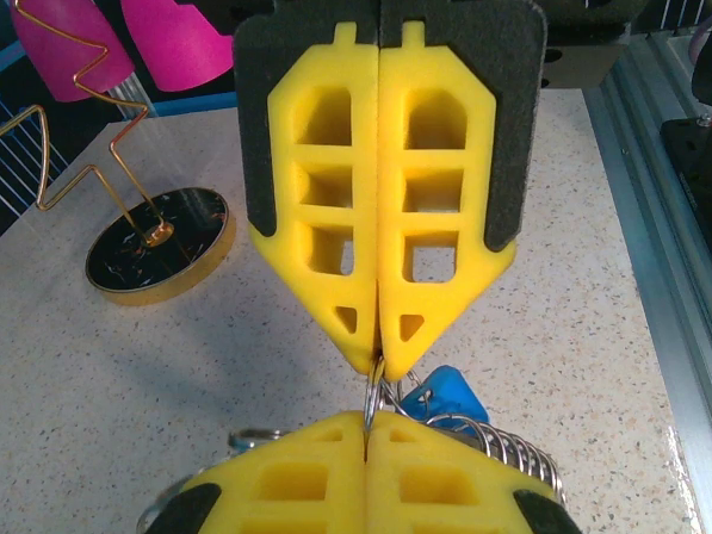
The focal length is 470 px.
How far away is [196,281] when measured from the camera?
1.447 feet

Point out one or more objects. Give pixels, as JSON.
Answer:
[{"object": "keys", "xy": [446, 395]}]

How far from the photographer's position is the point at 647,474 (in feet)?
0.830

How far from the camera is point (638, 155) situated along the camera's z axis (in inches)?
16.99

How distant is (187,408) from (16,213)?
44.5 centimetres

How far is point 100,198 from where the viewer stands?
594 millimetres

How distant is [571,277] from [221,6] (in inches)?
12.76

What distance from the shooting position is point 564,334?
322 millimetres

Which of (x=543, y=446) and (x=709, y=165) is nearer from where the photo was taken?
(x=543, y=446)

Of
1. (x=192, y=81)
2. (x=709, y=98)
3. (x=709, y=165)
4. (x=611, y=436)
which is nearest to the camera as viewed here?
(x=611, y=436)

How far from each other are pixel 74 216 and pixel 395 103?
61.7cm

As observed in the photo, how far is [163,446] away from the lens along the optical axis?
333mm

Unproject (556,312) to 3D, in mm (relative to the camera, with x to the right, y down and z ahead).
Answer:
(145, 33, 335)

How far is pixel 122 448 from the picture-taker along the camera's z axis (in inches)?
13.33

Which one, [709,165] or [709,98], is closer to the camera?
[709,98]

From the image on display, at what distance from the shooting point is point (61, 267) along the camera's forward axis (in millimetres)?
509

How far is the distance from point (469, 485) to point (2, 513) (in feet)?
1.293

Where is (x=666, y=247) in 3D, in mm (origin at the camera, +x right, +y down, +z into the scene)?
(240, -15, 353)
